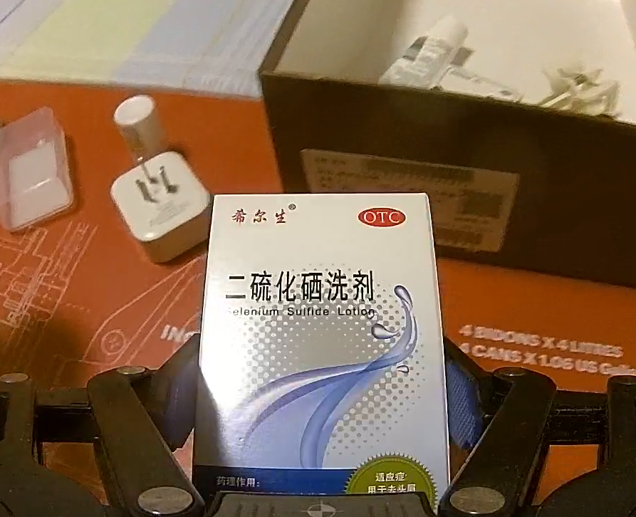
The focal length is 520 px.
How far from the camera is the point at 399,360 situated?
0.392 feet

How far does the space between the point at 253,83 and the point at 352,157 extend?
7.03 inches

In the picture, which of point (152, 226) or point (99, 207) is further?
point (99, 207)

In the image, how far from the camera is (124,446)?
2.83 inches

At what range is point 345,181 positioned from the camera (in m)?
0.26

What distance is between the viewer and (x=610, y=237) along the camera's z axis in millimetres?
241

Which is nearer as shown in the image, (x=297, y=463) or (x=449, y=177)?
(x=297, y=463)

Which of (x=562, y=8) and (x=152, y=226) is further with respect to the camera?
(x=562, y=8)

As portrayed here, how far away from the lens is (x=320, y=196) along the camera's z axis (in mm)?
139

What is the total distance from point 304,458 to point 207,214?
0.21m

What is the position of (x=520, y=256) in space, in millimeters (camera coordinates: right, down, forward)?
(109, 0, 273)

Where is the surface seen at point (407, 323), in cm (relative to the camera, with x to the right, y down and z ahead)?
(2.1, 1.5, 12.3)

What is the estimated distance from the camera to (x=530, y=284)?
0.28 meters

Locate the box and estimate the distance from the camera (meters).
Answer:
(522, 182), 0.227 meters

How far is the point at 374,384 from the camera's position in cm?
11.7

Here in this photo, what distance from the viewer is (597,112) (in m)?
0.30

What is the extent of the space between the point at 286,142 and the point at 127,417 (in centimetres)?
18.4

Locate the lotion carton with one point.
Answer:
(322, 338)
